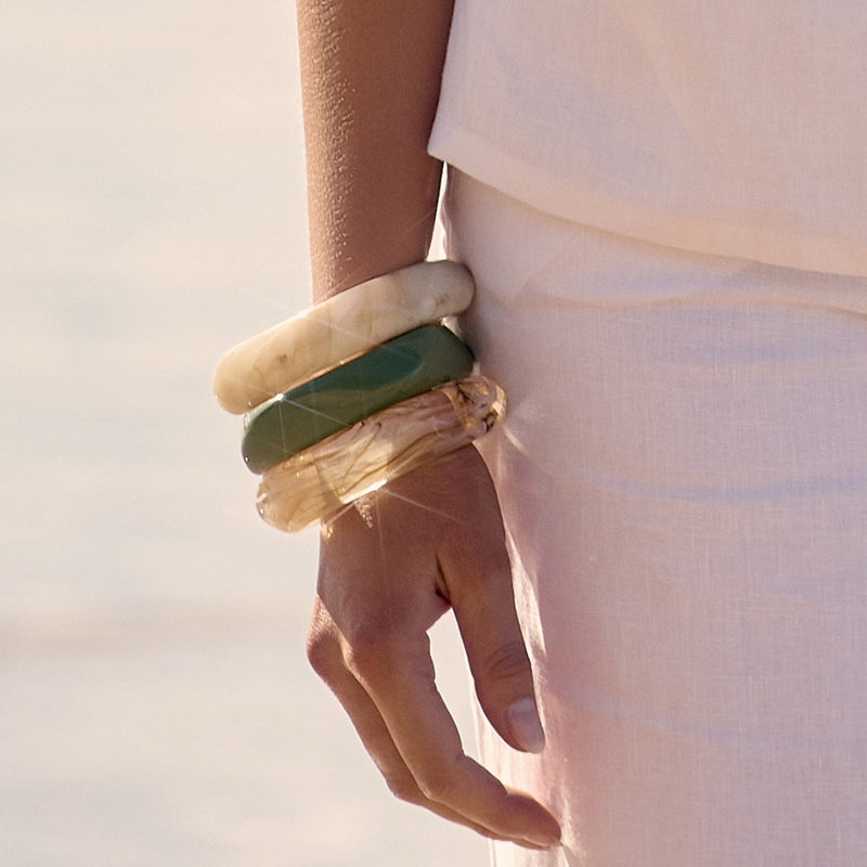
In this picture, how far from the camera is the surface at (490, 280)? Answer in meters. 0.820 meters
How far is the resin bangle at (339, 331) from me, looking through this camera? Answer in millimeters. 821 millimeters
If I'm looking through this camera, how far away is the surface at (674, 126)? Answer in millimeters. 775 millimeters
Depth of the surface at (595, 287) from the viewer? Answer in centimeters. 79.1 centimeters
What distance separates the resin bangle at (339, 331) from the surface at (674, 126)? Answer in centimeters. 12.7 centimeters
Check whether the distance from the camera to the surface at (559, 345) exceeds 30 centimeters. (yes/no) Yes
